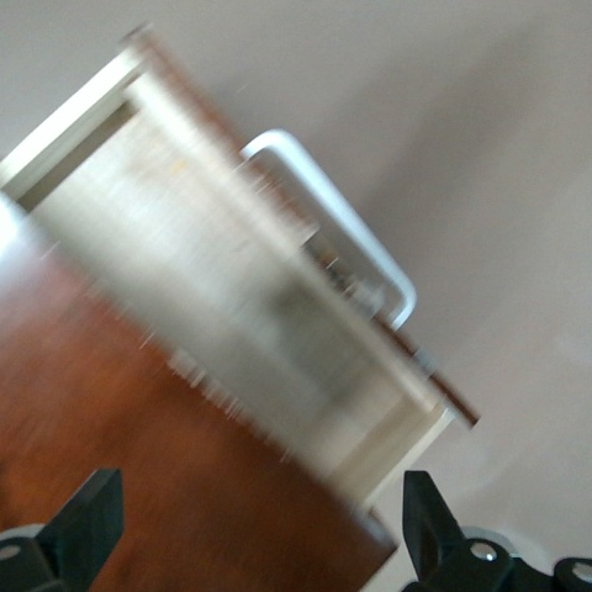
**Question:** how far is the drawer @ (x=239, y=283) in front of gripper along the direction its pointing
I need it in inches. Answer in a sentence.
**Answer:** Along the tool axis, the drawer @ (x=239, y=283) sits beyond the tool tip by 7.6 in.

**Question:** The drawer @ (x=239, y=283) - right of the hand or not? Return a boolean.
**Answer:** false

